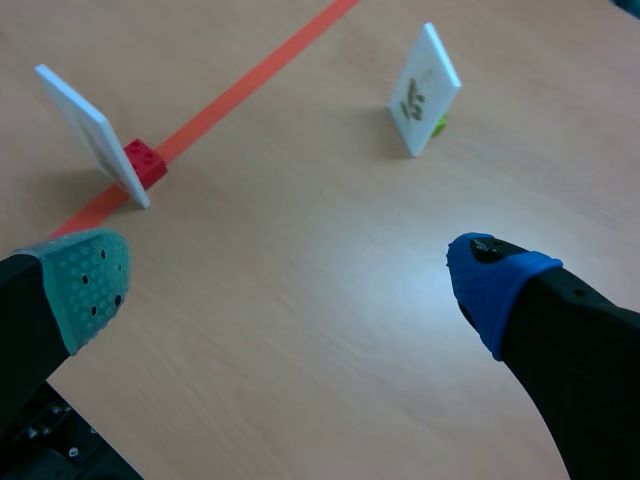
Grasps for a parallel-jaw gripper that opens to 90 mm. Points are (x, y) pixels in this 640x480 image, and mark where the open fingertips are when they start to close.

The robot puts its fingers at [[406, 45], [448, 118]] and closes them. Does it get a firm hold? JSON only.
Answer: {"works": true}

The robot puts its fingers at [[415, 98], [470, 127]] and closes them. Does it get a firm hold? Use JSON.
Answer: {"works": false, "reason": "slips"}

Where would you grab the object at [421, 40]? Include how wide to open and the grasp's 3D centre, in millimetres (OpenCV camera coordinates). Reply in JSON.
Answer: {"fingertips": [[408, 42], [449, 122]], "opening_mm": 84, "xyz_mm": [85, -131, 324]}

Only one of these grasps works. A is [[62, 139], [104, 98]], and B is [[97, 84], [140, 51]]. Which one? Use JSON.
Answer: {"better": "A", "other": "misses"}

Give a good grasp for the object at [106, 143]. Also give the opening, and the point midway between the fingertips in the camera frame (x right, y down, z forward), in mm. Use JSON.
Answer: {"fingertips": [[71, 139], [109, 109]], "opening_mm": 31, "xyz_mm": [-157, -76, 258]}

